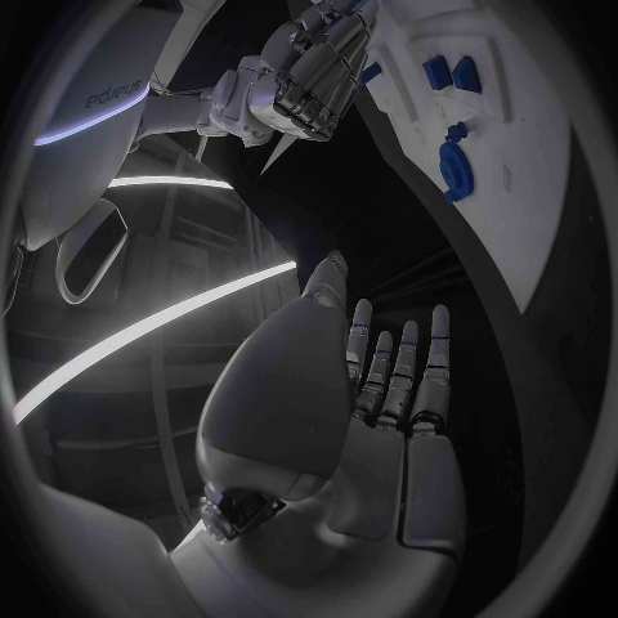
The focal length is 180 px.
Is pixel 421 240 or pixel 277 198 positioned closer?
pixel 421 240

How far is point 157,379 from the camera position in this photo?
4.700ft

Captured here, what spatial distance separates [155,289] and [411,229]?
2.474 m

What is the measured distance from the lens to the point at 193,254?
7.176ft

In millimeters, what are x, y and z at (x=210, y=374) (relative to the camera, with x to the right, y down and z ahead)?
(-1183, 586, 1793)

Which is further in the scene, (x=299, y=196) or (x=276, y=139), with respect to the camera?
(x=299, y=196)

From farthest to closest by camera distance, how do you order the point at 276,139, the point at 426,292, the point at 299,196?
the point at 299,196, the point at 276,139, the point at 426,292

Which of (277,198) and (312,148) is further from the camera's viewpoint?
(277,198)

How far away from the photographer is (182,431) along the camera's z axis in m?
1.555

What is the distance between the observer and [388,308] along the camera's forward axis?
105.0cm

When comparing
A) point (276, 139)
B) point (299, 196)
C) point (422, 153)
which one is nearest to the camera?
point (422, 153)

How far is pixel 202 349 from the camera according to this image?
2046 millimetres

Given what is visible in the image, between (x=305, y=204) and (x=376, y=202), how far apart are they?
620mm

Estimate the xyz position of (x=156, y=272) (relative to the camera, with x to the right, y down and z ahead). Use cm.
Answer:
(-173.9, -35.1, 147.7)

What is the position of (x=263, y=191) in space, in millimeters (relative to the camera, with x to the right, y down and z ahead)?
(-444, -882, 1420)

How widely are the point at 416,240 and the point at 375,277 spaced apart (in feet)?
1.310

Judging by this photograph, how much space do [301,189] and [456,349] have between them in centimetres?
143.9

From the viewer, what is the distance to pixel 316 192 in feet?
4.513

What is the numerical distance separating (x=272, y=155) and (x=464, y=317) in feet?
5.183

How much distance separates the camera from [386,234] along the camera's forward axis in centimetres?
122.1

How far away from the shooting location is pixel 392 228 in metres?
1.182

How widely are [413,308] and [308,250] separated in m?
1.192

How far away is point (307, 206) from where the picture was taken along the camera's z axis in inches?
58.04
